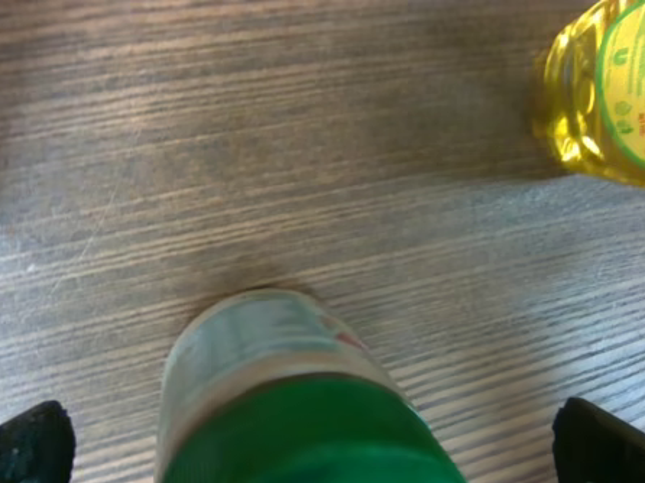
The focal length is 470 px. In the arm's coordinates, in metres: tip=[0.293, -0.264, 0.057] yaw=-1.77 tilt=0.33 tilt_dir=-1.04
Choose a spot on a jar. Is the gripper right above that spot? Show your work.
Jar: pixel (315, 425)
Where the gripper would land: (311, 427)
Gap right in the picture ~ -0.001 m
Gap up in the picture ~ 0.007 m
Picture right, in the arm's axes = (cos(yaw), sin(yaw)) = (cos(-1.77), sin(-1.77)) = (-0.198, -0.980)
Picture up, in the arm's axes = (-sin(yaw), cos(yaw)) = (0.980, -0.198)
Move = gap right * picture right + gap up * picture up = -0.001 * (-0.198, -0.980) + 0.007 * (0.980, -0.198) = (0.007, 0.000) m
Goal = tip + move = (0.293, -0.264) + (0.007, 0.000) = (0.300, -0.264) m
Distance to move = sqrt(0.007**2 + 0.000**2) = 0.007 m
Lined up (within 0.02 m)? 0.007 < 0.02, so yes
